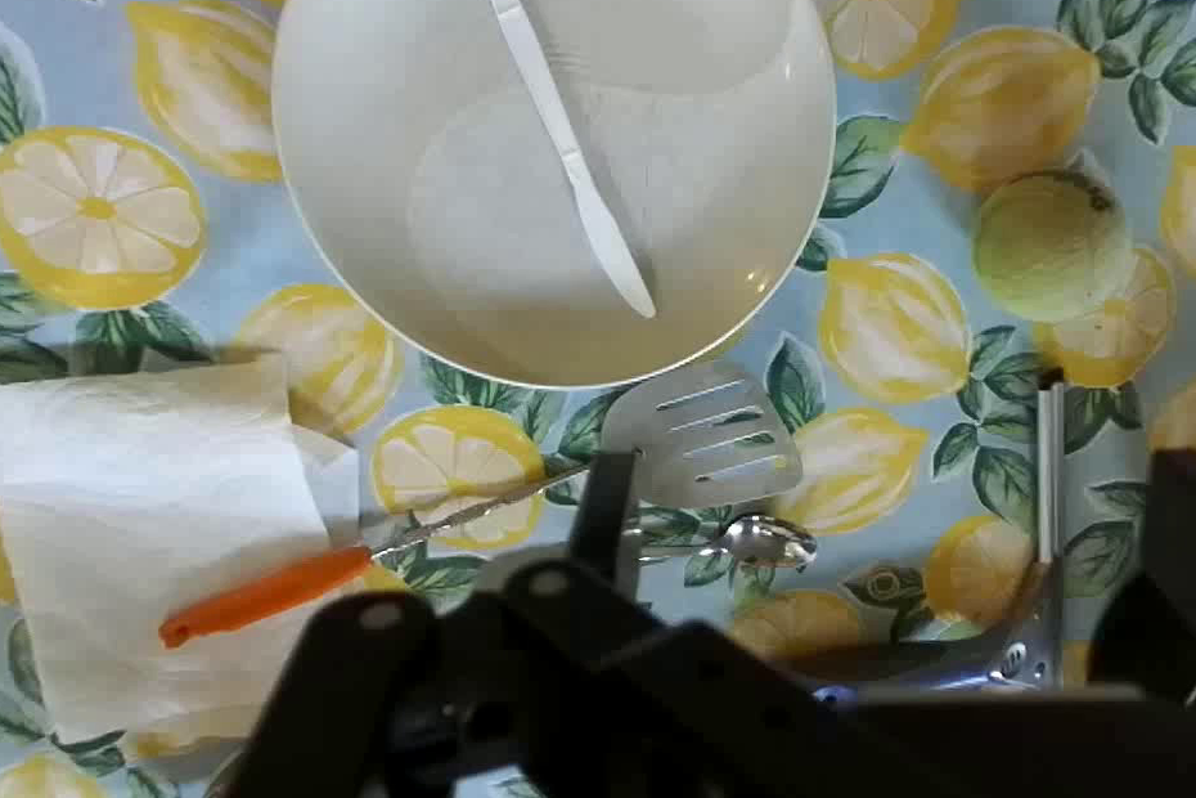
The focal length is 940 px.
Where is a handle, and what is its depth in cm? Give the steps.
Pixel: (317, 575)
Endpoints: (161, 636), (370, 556)
Apparent size = sqrt((370 - 161)**2 + (636 - 556)**2) = 224 px
True size ~ 10.0 cm
Depth = focal length * true size / apparent size = 940 * 10.0 / 224 = 42.0 cm
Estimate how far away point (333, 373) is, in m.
0.417
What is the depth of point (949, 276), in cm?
45.4
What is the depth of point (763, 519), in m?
0.466
